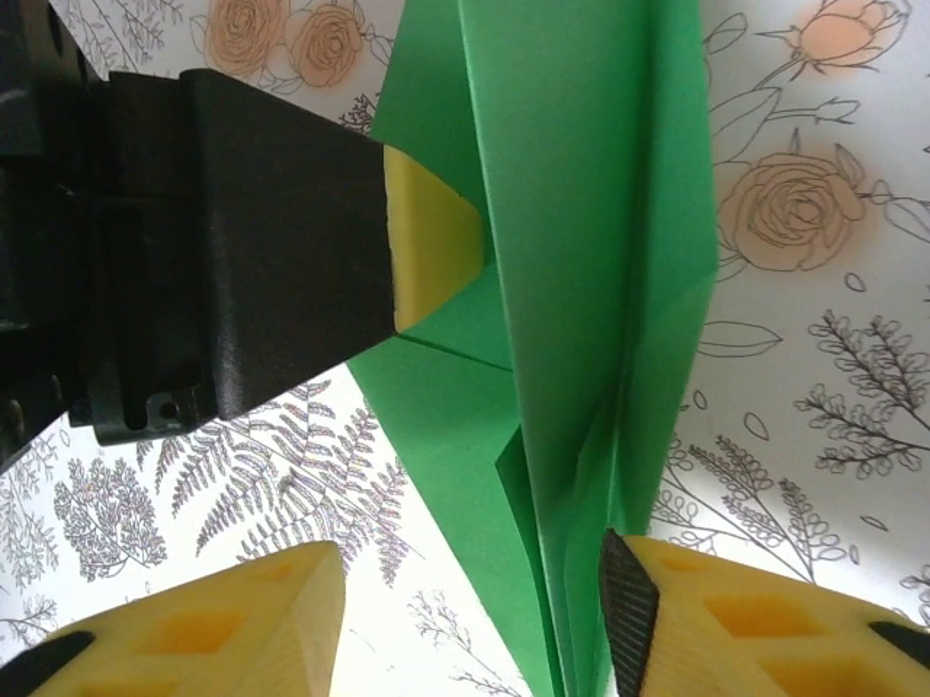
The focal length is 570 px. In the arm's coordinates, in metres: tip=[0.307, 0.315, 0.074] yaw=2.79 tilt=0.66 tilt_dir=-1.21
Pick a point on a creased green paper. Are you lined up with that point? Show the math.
Creased green paper: at (547, 424)
Going straight down, the gripper lands at: (532, 525)
Error right in the picture ≈ 0.006 m
Error up in the picture ≈ 0.021 m
Picture right, in the arm's axes = (cos(yaw), sin(yaw)) = (cos(2.79), sin(2.79)) = (-0.939, 0.344)
Picture up, in the arm's axes = (-sin(yaw), cos(yaw)) = (-0.344, -0.939)
Move = error right × picture right + error up × picture up = 0.006 × (-0.939, 0.344) + 0.021 × (-0.344, -0.939) = (-0.013, -0.018) m
New position = tip + move = (0.307, 0.315) + (-0.013, -0.018) = (0.294, 0.297) m
Distance to move = √((-0.013)² + (-0.018)²) = 0.022 m
Lined up (within 0.02 m)? 0.022 ≥ 0.02, so no
